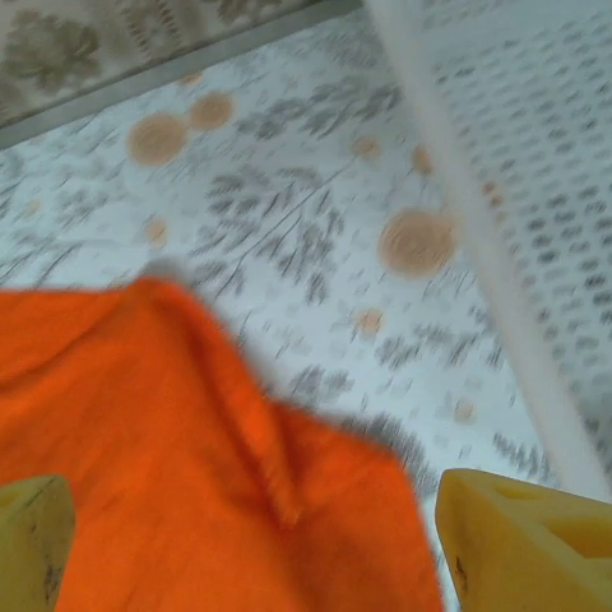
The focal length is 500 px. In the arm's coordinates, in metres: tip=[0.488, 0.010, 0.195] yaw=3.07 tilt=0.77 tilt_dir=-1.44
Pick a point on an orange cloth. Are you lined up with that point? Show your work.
Orange cloth: at (221, 500)
Where the gripper would land if lowered vertically: (317, 477)
Offset right in the picture ~ -0.046 m
Offset up in the picture ~ -0.009 m
Picture right, in the arm's axes = (cos(yaw), sin(yaw)) = (cos(3.07), sin(3.07)) = (-0.997, 0.072)
Picture up, in the arm's axes = (-sin(yaw), cos(yaw)) = (-0.072, -0.997)
Move = offset right * picture right + offset up * picture up = -0.046 * (-0.997, 0.072) + (-0.009) * (-0.072, -0.997) = (0.047, 0.006) m
New position = tip + move = (0.488, 0.010) + (0.047, 0.006) = (0.535, 0.016) m
Distance to move = sqrt(0.047**2 + 0.006**2) = 0.047 m
Lined up (within 0.02 m)? 0.047 >= 0.02, so no
